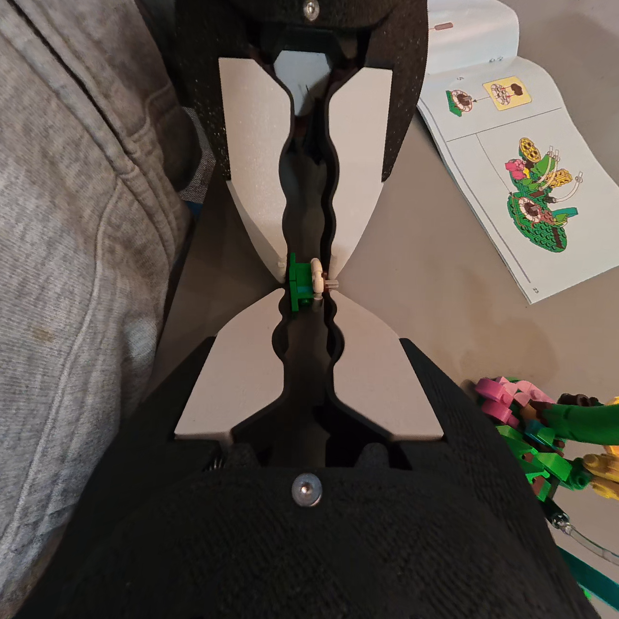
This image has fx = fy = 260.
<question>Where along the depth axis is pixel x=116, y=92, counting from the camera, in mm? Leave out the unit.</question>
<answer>91</answer>
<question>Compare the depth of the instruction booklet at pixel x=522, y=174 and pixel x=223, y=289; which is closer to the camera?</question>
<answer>pixel x=223, y=289</answer>
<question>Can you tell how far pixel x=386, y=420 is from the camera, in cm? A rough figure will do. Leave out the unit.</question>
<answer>7</answer>
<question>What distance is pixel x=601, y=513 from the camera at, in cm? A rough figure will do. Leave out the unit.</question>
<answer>14</answer>
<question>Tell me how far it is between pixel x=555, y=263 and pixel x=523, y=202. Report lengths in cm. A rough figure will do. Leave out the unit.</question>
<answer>5</answer>
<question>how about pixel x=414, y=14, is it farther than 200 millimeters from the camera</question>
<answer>no</answer>
